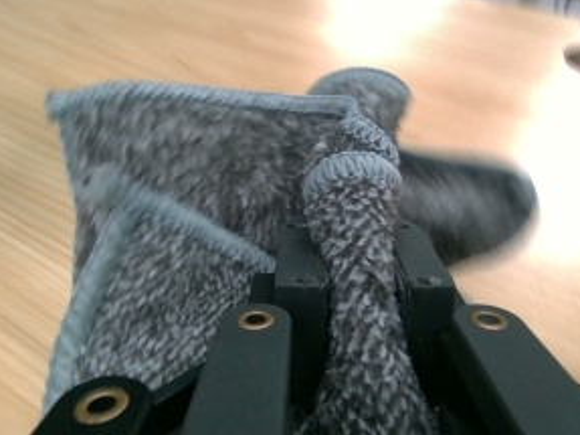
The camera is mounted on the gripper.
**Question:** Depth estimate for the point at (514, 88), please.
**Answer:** Somewhere near 293 millimetres.

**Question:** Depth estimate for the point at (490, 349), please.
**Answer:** Somewhere near 63 millimetres.

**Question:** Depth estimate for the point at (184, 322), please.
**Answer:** Somewhere near 109 millimetres.

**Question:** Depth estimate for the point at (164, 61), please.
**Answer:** Somewhere near 327 millimetres.

